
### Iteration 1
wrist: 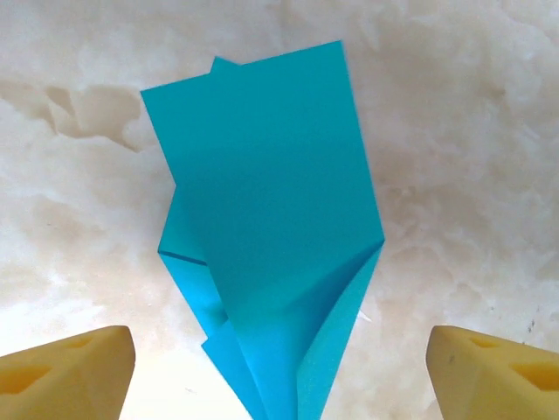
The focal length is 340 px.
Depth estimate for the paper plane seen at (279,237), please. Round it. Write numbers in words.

fourteen centimetres

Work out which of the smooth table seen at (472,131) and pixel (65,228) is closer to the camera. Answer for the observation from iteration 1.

pixel (65,228)


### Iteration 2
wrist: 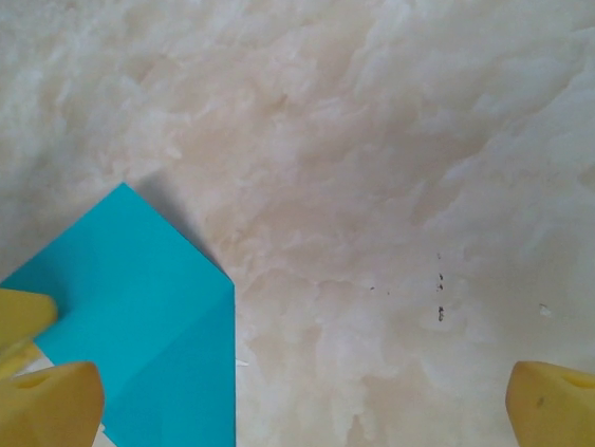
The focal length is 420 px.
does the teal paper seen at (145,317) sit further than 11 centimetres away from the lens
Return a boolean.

true

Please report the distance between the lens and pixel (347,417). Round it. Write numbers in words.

nineteen centimetres

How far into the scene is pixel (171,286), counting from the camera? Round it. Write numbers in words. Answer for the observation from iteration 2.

twenty-four centimetres

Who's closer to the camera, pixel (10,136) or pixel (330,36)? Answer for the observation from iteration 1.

pixel (10,136)


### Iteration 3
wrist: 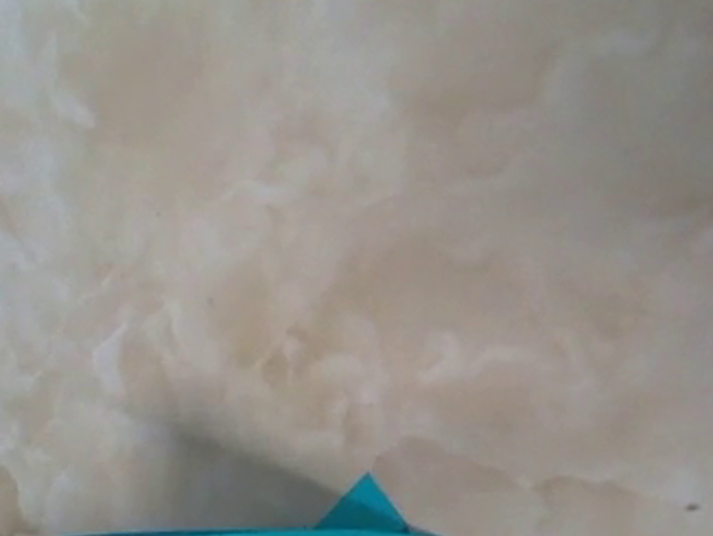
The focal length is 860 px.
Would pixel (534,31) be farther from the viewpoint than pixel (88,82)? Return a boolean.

false


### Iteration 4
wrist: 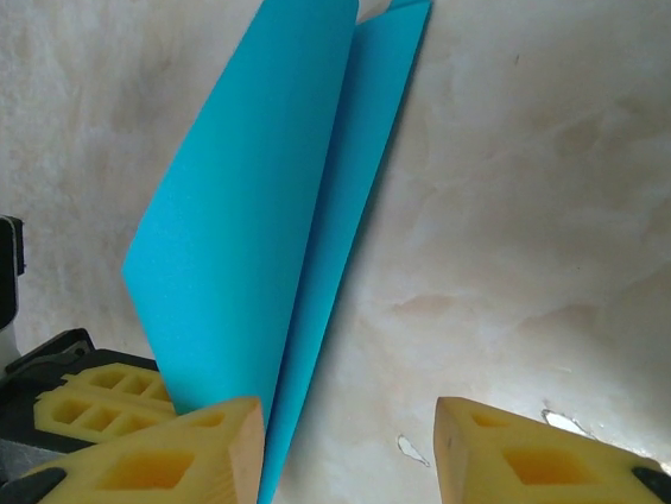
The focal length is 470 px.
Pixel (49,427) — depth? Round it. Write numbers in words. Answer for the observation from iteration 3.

twenty-six centimetres

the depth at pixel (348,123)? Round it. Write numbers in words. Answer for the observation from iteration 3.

seventeen centimetres

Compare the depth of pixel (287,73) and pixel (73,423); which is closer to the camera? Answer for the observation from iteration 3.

pixel (287,73)

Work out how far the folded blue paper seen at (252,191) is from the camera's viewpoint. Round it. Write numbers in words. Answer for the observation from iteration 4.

twelve centimetres

